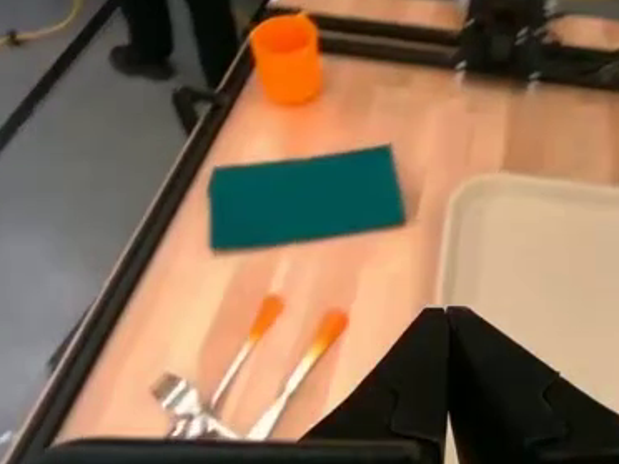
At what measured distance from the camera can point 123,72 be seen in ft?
7.62

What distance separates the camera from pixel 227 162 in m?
0.73

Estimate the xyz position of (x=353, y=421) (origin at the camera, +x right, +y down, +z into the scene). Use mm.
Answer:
(5, 22, 61)

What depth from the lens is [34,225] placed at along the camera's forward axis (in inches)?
73.82

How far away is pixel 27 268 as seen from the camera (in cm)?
176.7

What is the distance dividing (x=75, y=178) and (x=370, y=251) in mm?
1628

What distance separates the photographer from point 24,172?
6.658 ft

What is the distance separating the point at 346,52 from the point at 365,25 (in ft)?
0.20

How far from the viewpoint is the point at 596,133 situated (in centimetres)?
69.4

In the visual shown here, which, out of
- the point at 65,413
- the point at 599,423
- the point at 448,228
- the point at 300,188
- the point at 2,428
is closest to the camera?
the point at 599,423

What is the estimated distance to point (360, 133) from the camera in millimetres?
740

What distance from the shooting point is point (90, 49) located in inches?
96.39

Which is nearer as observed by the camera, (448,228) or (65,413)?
(65,413)

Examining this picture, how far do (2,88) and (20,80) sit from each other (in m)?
0.07

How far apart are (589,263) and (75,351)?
56.0 cm

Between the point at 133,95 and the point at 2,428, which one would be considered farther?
the point at 133,95

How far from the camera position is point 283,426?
518 millimetres

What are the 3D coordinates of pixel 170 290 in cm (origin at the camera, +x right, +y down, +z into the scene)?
(-15.2, 6.5, 62.4)

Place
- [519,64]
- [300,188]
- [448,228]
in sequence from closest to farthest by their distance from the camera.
[448,228]
[300,188]
[519,64]

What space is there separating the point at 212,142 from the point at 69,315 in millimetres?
1107

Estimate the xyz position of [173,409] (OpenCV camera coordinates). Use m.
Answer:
(-0.126, 0.169, 0.528)

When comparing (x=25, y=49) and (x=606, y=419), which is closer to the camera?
(x=606, y=419)

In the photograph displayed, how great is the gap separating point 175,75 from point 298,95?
1.65 metres
